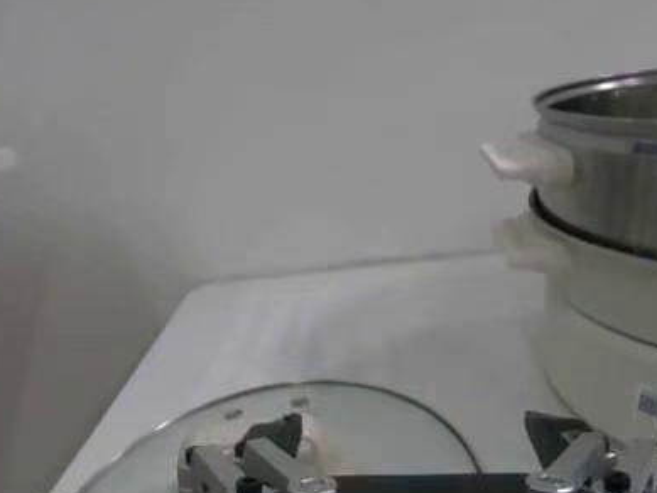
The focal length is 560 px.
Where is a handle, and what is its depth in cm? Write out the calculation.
Pixel: (526, 157)
Endpoints: (487, 159), (571, 159)
Size in pixels = 571 - 487 = 84 px
Physical size: about 5.2 cm
Distance = focal length * physical size / size in pixels = 560 * 5.2 / 84 = 34.7 cm
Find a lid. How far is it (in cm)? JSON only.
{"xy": [372, 433], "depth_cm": 41.2}
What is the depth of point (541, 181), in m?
0.343
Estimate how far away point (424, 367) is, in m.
0.498
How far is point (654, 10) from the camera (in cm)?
60.6
